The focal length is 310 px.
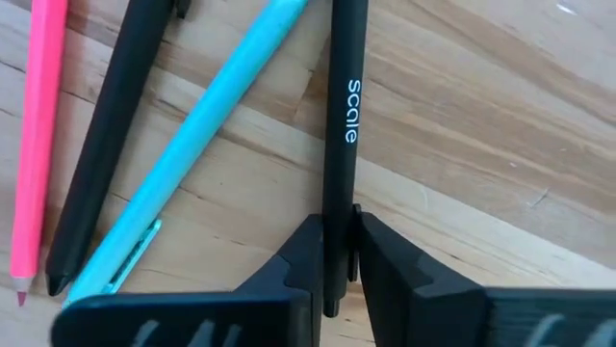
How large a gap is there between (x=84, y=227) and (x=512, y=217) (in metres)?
0.143

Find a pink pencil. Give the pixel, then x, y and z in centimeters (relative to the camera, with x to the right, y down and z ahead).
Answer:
[39,145], at (-8.0, -0.9, 9.0)

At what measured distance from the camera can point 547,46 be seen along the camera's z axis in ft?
0.312

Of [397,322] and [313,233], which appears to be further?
[313,233]

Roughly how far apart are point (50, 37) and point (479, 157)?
0.131m

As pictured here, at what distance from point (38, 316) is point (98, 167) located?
64 mm

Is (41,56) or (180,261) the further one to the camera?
(180,261)

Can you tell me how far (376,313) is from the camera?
0.273 feet

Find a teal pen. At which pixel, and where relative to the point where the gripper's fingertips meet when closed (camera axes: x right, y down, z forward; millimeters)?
(208,130), offset (-41, -31, -20)

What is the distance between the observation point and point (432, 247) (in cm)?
11.2

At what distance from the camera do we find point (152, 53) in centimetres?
8.5

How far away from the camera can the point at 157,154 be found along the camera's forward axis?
0.095 metres

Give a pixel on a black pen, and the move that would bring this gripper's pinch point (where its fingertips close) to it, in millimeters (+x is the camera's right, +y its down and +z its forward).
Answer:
(343, 115), offset (-3, -35, -23)

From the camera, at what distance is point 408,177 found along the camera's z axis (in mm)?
104

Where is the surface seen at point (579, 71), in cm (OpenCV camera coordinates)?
(8.4, -3.3, 9.8)

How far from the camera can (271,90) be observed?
0.304 ft

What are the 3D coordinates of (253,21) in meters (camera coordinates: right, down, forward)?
(-0.017, -0.043, 0.087)

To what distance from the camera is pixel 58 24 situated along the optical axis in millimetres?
82

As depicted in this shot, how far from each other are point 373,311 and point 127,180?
8.3cm
